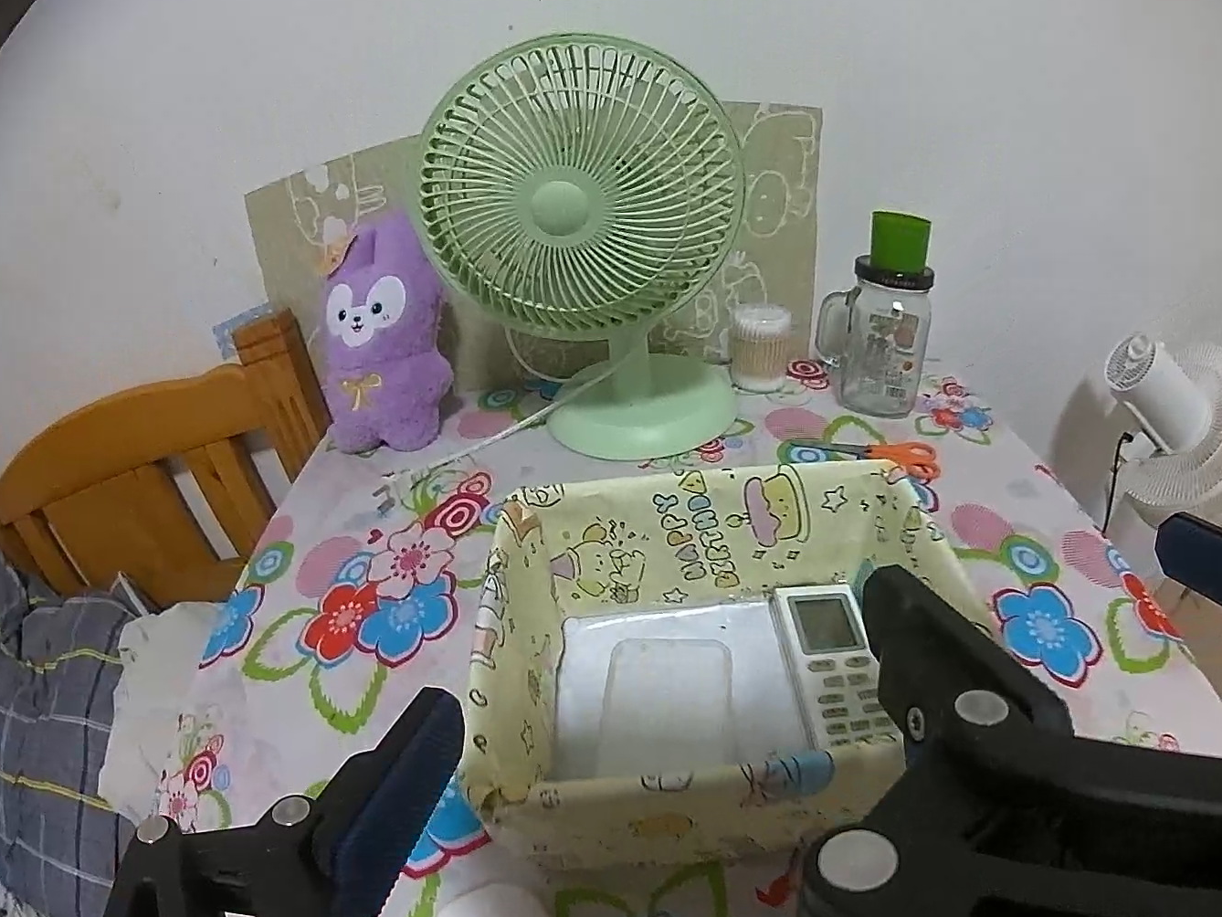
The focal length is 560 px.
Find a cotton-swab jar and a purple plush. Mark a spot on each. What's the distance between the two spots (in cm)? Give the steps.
Cotton-swab jar: pixel (759, 347), depth ≈ 50.0 cm
Purple plush: pixel (387, 347), depth ≈ 42.6 cm
Offset in the image plane ≈ 33.1 cm
Depth offset = 50.0 - 42.6 = 7.4 cm
Total distance = √(offset in the image plane² + depth offset²) = √(33.1² + 7.4²) = 33.9 cm
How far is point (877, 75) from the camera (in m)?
0.393
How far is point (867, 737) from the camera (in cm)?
22.9
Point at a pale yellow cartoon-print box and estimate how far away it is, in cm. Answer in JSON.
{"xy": [529, 630], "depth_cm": 24.0}
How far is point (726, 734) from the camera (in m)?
0.221
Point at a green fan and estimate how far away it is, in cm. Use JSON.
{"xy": [584, 237], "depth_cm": 29.5}
